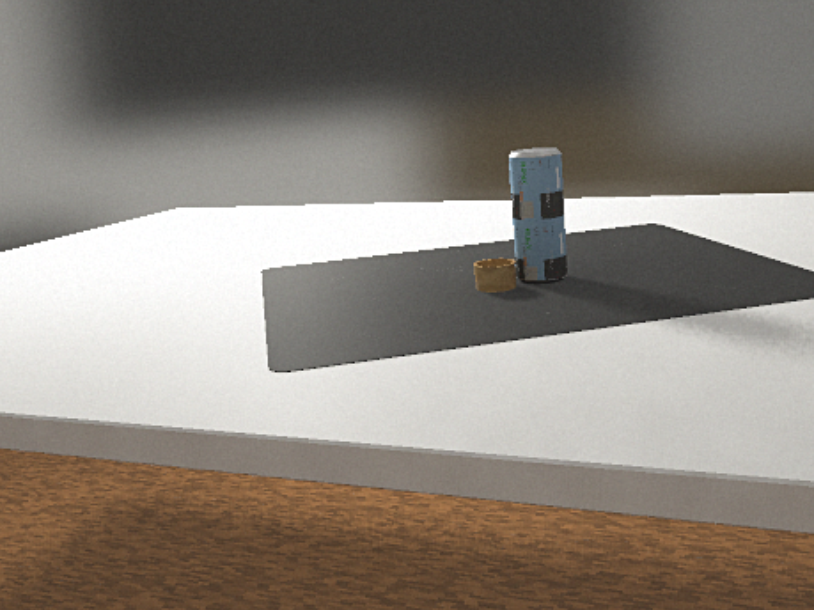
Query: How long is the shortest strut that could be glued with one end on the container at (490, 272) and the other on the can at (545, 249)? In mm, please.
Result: 6 millimeters
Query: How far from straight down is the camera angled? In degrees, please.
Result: 76°
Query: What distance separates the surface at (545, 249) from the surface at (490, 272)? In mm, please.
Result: 61 millimeters
